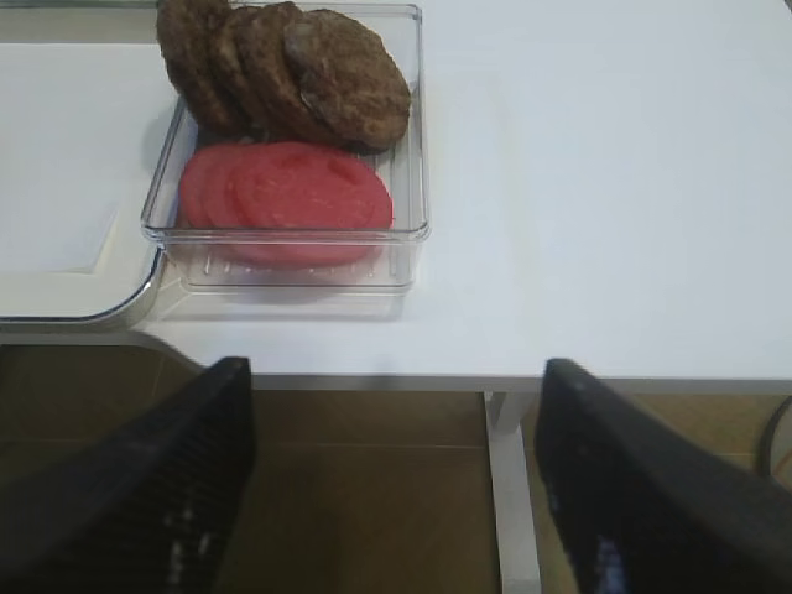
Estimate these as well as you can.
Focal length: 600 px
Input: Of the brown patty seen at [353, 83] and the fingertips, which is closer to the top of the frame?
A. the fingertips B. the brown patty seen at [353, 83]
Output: B
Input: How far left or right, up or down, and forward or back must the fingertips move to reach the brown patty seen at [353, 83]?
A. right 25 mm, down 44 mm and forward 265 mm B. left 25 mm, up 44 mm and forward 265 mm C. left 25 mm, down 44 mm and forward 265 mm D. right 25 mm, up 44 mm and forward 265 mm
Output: B
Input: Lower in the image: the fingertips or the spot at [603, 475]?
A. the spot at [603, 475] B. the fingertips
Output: A
